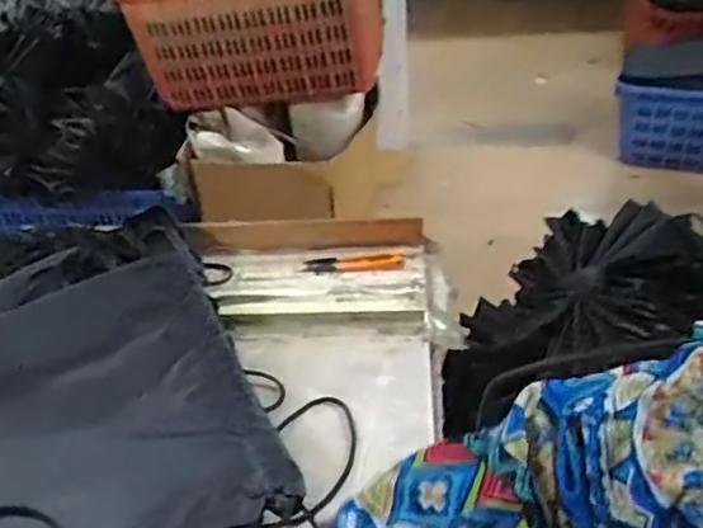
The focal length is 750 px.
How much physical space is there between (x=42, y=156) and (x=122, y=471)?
3.997 ft

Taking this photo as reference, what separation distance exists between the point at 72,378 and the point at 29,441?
5.6cm

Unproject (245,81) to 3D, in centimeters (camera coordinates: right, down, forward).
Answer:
(-22.2, -38.1, 156.4)

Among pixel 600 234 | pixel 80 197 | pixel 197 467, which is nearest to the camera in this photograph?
pixel 197 467

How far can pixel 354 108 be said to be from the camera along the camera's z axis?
164.4 centimetres

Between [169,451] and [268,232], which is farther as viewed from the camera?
[268,232]

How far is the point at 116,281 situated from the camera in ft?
2.09

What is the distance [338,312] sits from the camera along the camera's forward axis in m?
0.69

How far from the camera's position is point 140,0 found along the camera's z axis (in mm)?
1459

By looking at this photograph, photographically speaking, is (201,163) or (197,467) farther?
(201,163)

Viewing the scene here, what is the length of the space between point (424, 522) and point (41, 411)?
13.82 inches

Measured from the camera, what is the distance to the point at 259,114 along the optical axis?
164.9cm

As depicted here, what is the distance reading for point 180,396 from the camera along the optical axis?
58.7cm

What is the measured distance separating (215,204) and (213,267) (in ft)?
2.98

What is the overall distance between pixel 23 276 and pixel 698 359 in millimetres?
546

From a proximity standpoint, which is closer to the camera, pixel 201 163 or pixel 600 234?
pixel 600 234

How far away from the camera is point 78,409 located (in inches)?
22.85

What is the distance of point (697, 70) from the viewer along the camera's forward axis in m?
2.00

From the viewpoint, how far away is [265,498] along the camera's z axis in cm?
49.9

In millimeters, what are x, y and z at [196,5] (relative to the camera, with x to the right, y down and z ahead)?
(-303, -504, 1460)

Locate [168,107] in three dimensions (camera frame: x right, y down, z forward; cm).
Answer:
(-41.4, -35.4, 169.0)

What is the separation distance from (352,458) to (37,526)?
8.68 inches

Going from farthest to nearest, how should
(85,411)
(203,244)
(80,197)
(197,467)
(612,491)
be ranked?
(80,197), (203,244), (85,411), (197,467), (612,491)
